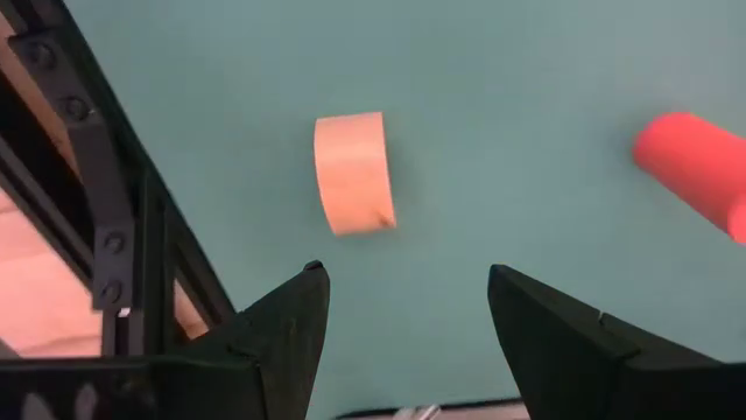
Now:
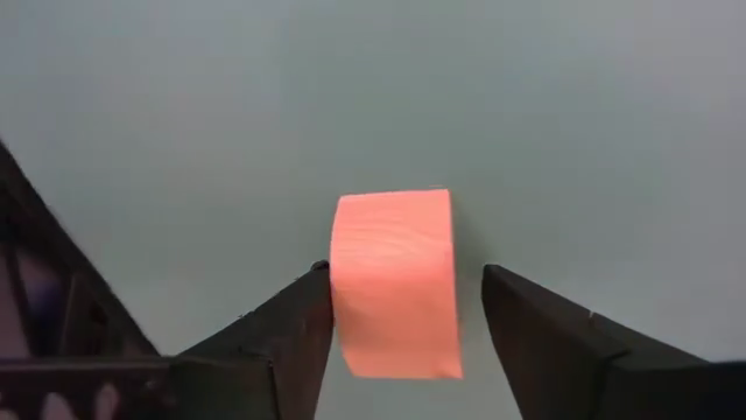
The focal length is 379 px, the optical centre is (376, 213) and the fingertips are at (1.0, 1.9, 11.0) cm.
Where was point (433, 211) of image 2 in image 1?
[372, 129]
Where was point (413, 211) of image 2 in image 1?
[362, 125]
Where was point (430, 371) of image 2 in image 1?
[376, 220]
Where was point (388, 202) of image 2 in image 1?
[348, 121]
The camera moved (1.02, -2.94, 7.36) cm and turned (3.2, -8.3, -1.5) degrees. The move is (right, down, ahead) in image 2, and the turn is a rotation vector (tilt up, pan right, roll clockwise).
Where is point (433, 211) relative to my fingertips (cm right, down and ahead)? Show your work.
Same point in image 1: (372, 129)
Lens distortion: small
With the camera's turn undone = (372, 129) rotated by (-3.2, 8.3, 1.5) degrees = (429, 151)
Shift in y = 151 - 211 = -60 px
Pixels from centre = 151 - 213 = -62 px
Depth = (focal length × move down - pixels from centre × move ahead) / shift = (379 × (-2.94) - (-62) × 7.36) / (-60) = (-1114.26 - (-456.32)) / (-60) = -657.94 / (-60) = 11.0 cm
Right of the camera = (x - centre x) × depth / focal length = (433 - 376) × 11.0 / 379 = 1.7 cm
Down from the camera = (y - centre y) × depth / focal length = (211 - 213) × 11.0 / 379 = -0.1 cm
Offset = (right, down, depth) - fingertips = (1.7, -0.1, 11.0) - (1.0, 1.9, 11.0) = (0.7, -2.0, 0.0) cm
Would closing now pinch that exact spot? no
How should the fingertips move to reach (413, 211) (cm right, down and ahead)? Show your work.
Same point in image 1: (362, 125)
Lens distortion: small
With the camera's turn undone = (362, 125) rotated by (-3.2, 8.3, 1.5) degrees = (419, 147)
Shift in y = 147 - 211 = -64 px
Pixels from centre = 147 - 213 = -66 px
Depth = (focal length × move down - pixels from centre × move ahead) / shift = (379 × (-2.94) - (-66) × 7.36) / (-64) = (-1114.26 - (-485.76)) / (-64) = -628.5 / (-64) = 9.8 cm
Right of the camera = (x - centre x) × depth / focal length = (413 - 376) × 9.8 / 379 = 1.0 cm
Down from the camera = (y - centre y) × depth / focal length = (211 - 213) × 9.8 / 379 = -0.1 cm
Offset = (right, down, depth) - fingertips = (1.0, -0.1, 9.8) - (1.0, 1.9, 11.0) = (0.0, -2.0, -1.2) cm
Would closing now pinch that exact spot? no
